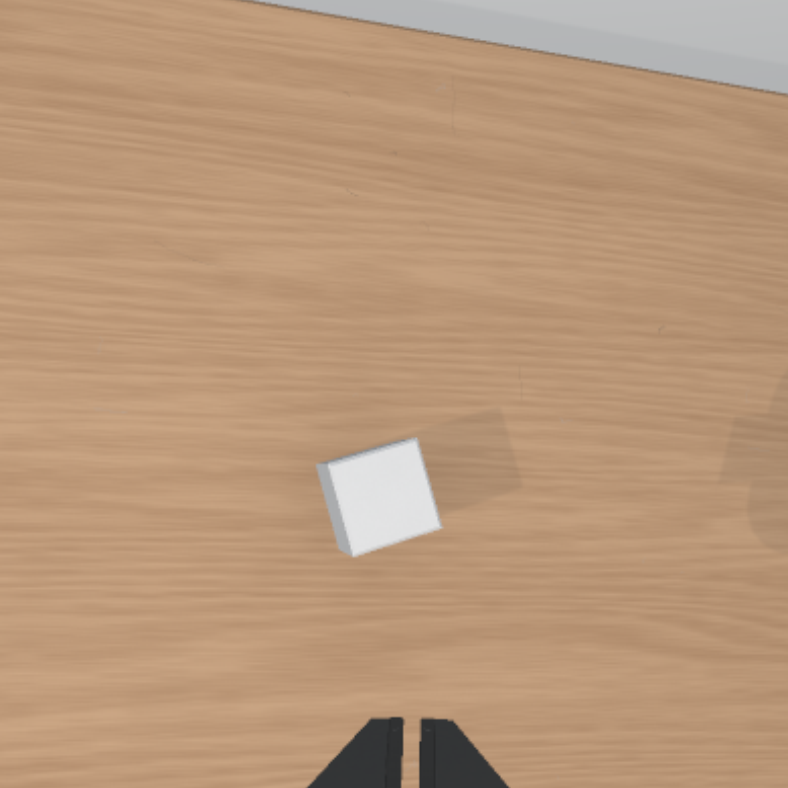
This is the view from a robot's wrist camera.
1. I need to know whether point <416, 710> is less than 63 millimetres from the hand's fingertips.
no
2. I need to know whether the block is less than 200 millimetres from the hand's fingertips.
yes
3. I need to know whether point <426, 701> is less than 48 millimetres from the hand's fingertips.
no
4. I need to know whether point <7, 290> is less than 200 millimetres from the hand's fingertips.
yes
